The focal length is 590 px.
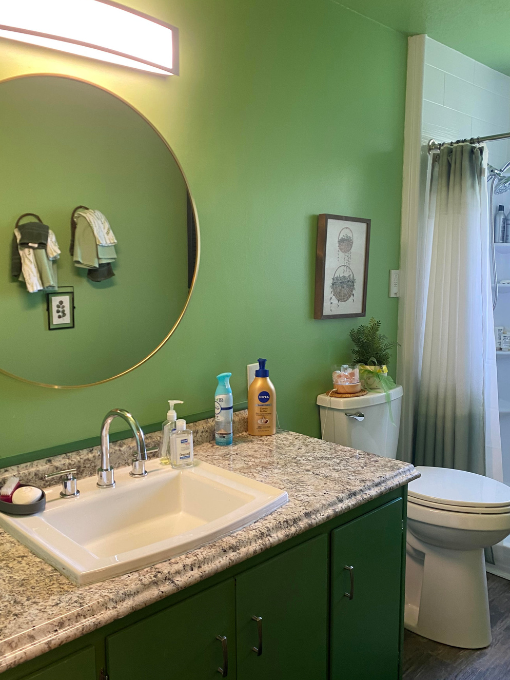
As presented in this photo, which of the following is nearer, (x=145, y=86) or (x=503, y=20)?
(x=145, y=86)

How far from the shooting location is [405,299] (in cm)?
274

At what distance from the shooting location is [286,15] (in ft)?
6.77

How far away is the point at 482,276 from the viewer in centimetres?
262

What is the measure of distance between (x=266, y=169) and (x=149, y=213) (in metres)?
0.54

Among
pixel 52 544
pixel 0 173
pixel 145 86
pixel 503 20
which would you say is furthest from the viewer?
pixel 503 20

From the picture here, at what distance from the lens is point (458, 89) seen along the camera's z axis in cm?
287

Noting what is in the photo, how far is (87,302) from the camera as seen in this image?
1.55 metres

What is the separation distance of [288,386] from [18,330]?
1059mm

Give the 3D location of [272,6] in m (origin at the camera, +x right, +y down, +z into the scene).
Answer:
(0.06, -1.11, 2.01)

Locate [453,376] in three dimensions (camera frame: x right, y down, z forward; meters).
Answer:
(0.89, 0.16, 2.66)

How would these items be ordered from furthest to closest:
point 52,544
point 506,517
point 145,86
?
point 506,517 > point 145,86 > point 52,544

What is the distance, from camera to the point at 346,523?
1503 mm

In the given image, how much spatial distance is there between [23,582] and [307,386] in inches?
55.2

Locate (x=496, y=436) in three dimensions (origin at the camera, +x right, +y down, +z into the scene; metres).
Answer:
(1.10, 0.44, 2.69)

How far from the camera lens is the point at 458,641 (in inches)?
84.3

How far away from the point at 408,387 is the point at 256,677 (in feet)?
5.64

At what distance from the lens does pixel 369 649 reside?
1.63 m

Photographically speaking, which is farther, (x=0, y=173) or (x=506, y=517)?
(x=506, y=517)

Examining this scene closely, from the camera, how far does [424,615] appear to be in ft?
7.23

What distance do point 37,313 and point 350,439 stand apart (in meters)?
1.27

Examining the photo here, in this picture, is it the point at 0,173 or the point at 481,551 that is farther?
the point at 481,551

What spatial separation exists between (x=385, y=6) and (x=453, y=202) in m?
0.83
